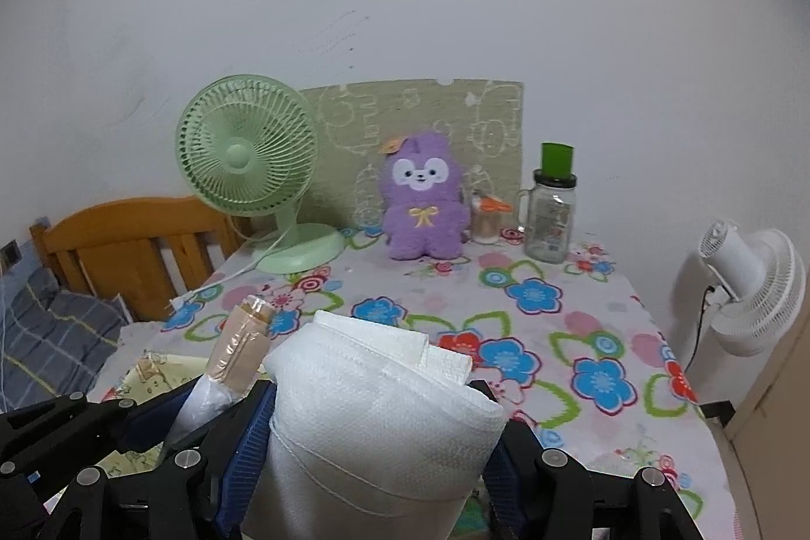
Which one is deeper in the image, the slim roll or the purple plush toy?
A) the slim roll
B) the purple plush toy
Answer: B
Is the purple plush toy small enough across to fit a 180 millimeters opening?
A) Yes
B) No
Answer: A
